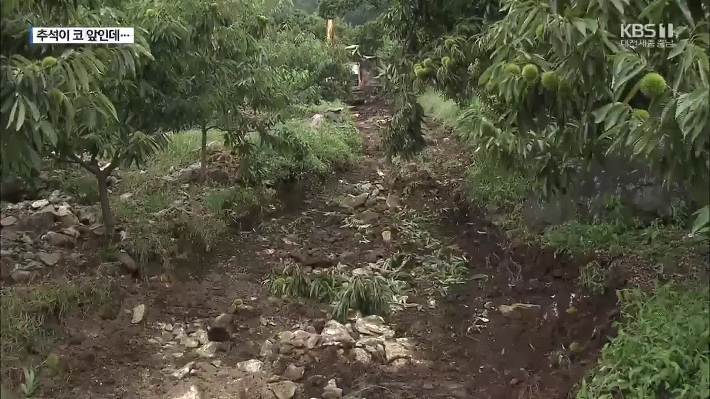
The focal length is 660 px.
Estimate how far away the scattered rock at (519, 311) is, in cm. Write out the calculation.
Edges: (497, 309), (539, 309)
Real size ≈ 24.9 cm
Apparent size = 539 - 497 = 42 px
Distance from the camera = focal length · real size / apparent size = 660 · 24.9 / 42 = 391.3 cm
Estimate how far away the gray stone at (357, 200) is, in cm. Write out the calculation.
Edges: (341, 202), (367, 199)
Real size ≈ 24.4 cm
Apparent size = √((367 - 341)² + (202 - 199)²) = 26 px
Distance from the camera = focal length · real size / apparent size = 660 · 24.4 / 26 = 619.4 cm
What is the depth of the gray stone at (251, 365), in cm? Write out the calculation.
Edges: (236, 365), (262, 365)
Real size ≈ 13.2 cm
Apparent size = 262 - 236 = 26 px
Distance from the camera = focal length · real size / apparent size = 660 · 13.2 / 26 = 335.1 cm
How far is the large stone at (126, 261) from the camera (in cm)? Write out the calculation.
Edges: (117, 252), (138, 272)
Real size ≈ 17.5 cm
Apparent size = √((138 - 117)² + (272 - 252)²) = 29 px
Distance from the camera = focal length · real size / apparent size = 660 · 17.5 / 29 = 398.3 cm
